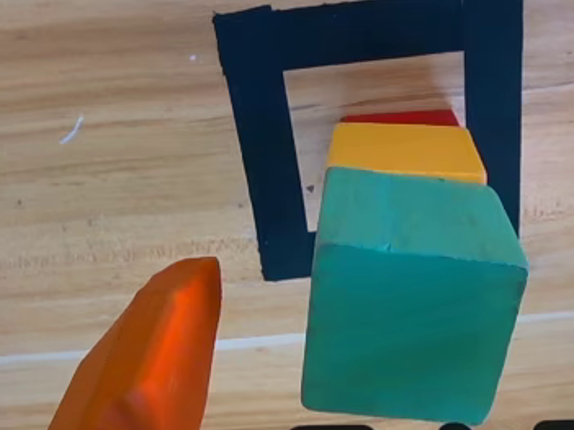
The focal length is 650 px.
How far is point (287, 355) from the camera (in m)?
0.277
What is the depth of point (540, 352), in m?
0.278
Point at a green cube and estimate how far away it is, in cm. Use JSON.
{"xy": [422, 268], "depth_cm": 11.6}
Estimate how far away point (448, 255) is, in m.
0.115
